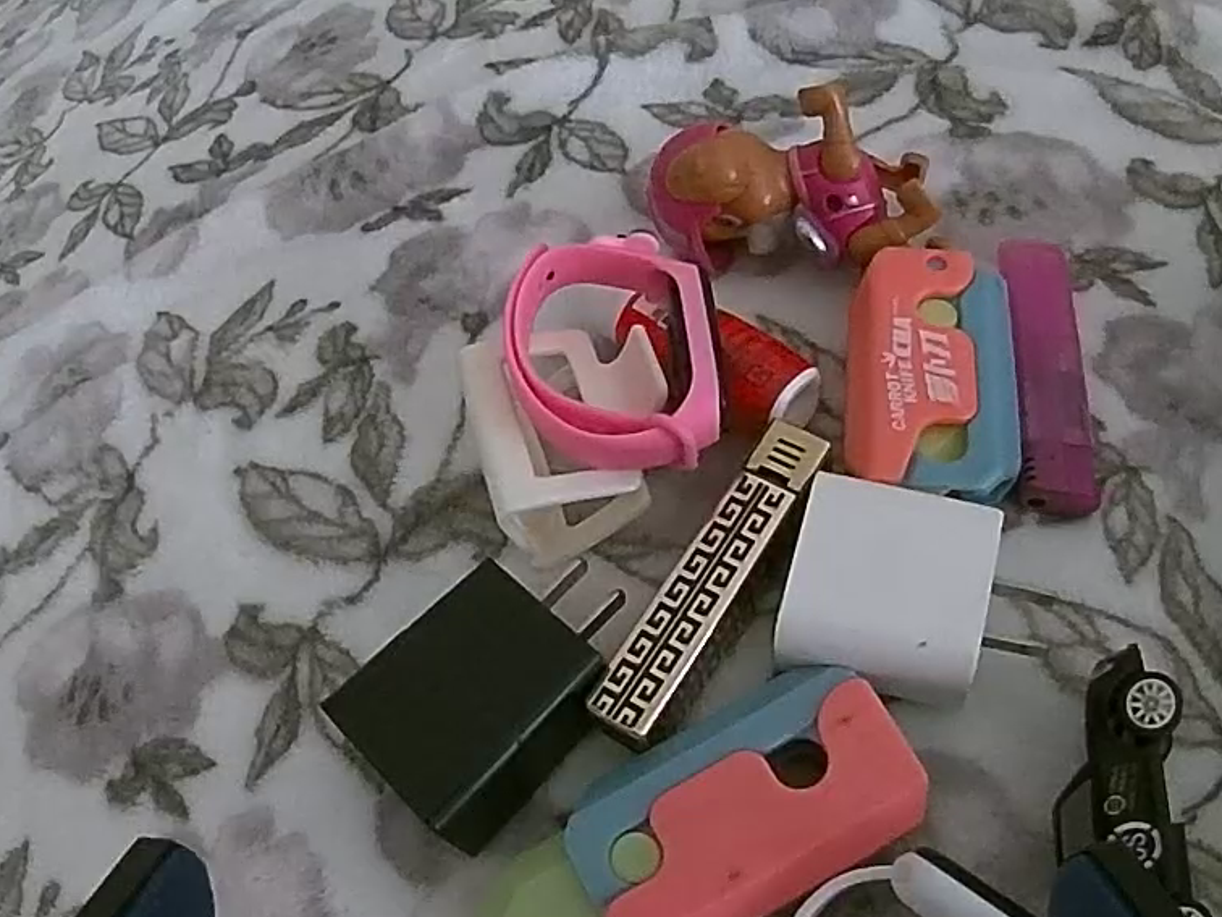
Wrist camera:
How wide is the black charger at <471, 705> where the fingers would close on it?
Maybe 4.3 cm.

How broad is the white charger at <893, 573>?
Close to 4.1 cm.

What's the as-the-crow-flies distance from the floral bedspread at <58, 450> to the small figure toy at <723, 186>?
About 23.4 cm, straight-line.

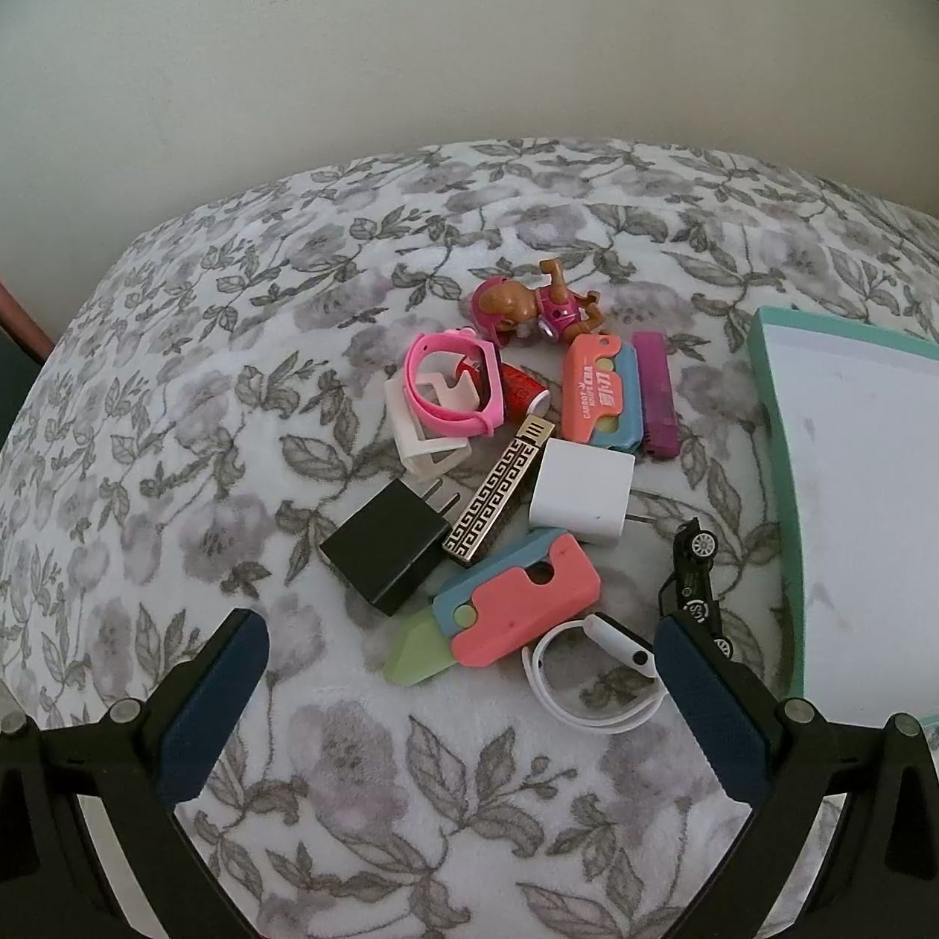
What's the as-the-crow-flies distance from the black charger at <387, 547> to the flower-printed bedspread at <201, 426>?
About 20.1 cm, straight-line.

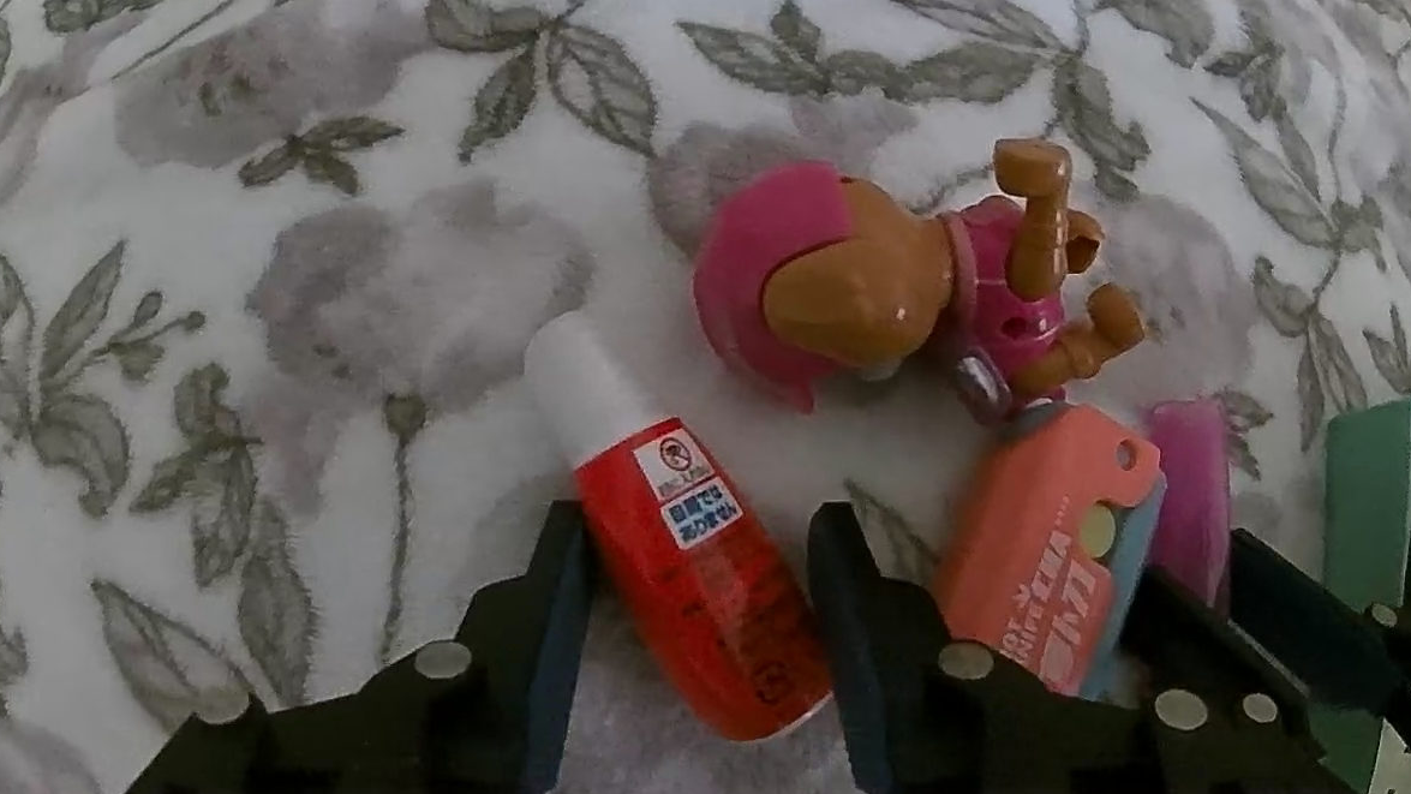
What's the as-the-crow-flies distance from the floral bedspread at <293, 28> to the white cap at <587, 397>?
About 10.5 cm, straight-line.

